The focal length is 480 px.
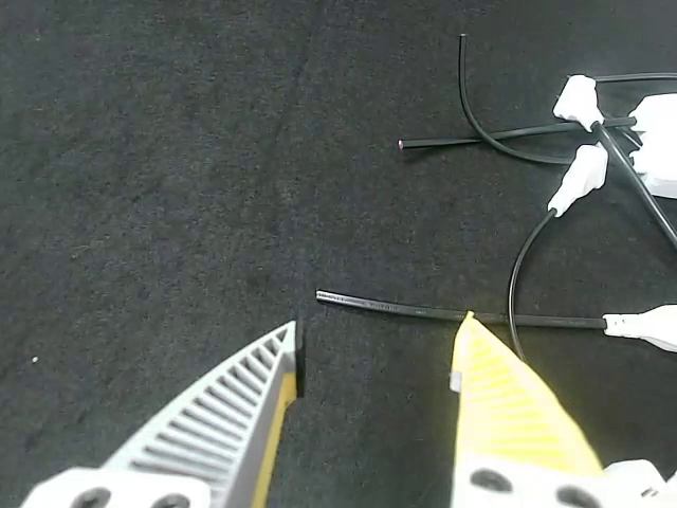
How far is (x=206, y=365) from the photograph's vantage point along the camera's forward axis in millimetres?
207

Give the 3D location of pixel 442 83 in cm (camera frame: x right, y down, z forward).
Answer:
(6.9, -9.9, 28.8)

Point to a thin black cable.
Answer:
(402, 307)

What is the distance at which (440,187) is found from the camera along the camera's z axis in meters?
0.25

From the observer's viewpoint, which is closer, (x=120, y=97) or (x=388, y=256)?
(x=388, y=256)

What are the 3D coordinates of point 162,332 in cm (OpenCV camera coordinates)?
(-7.3, 3.7, 21.4)

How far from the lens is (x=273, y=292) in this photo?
0.733ft

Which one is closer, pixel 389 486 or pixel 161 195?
pixel 389 486

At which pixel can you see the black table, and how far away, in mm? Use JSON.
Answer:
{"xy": [160, 159], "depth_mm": 259}

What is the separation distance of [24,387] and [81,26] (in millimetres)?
227

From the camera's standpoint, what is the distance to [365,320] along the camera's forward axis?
0.22m

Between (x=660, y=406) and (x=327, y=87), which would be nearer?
(x=660, y=406)

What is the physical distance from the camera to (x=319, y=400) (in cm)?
20.1

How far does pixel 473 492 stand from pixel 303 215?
18.3 centimetres

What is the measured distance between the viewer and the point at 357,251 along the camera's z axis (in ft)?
0.77

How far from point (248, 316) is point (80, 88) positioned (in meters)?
0.18

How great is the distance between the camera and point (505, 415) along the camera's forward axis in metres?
0.09

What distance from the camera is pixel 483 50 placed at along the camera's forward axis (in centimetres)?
30.1

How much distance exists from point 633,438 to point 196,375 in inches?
7.16
